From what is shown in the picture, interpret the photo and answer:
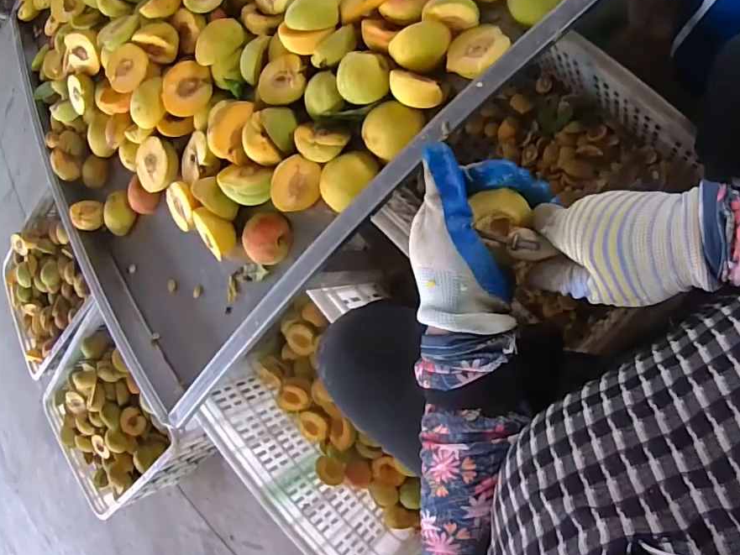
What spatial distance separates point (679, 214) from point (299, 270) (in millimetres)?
370

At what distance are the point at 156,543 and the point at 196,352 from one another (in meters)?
1.16

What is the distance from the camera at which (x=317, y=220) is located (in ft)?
1.95

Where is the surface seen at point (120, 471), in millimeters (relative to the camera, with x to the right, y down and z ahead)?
(-622, 456, 1087)

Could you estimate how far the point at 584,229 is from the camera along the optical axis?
1.011 ft

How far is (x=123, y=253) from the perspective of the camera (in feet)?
2.49

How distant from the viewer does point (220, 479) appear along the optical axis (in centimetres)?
128.4

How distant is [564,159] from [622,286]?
54.0cm

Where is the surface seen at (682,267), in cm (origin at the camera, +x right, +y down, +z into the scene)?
(18.3, -0.6, 26.6)

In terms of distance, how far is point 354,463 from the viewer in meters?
0.97

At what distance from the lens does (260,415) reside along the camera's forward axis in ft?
3.24

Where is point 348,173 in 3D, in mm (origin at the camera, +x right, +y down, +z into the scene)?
(-24, -105, 522)

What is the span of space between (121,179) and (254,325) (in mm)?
434

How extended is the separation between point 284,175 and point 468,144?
474 millimetres

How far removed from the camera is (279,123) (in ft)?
1.81

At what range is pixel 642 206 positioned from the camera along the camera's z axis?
0.953 feet

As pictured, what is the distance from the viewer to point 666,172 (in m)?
0.69
